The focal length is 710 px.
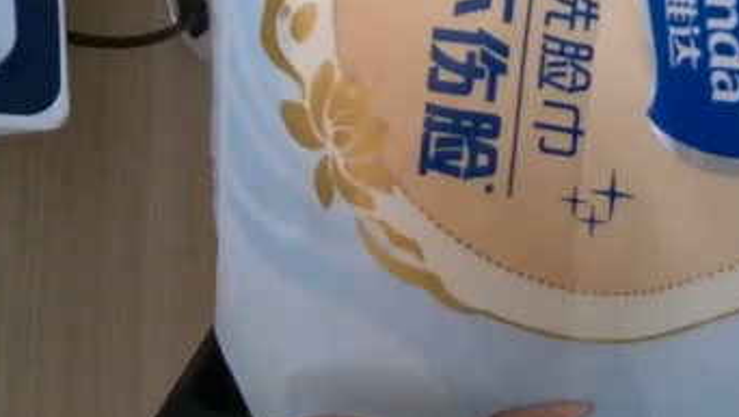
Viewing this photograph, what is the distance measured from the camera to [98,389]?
0.323 meters

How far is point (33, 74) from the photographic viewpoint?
0.220 m

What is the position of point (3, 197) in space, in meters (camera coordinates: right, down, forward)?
(-0.135, -0.004, 0.281)

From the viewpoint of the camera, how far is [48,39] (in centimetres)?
22.2

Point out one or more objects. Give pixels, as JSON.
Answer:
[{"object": "tissue pack", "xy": [588, 165]}]

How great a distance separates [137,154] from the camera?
347 mm

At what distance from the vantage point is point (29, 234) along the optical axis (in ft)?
0.955

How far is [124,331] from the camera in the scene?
337 mm

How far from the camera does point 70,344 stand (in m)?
0.308

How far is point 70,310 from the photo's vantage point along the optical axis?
0.308 meters

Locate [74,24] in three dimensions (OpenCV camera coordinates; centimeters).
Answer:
(-12.1, -7.6, 31.3)
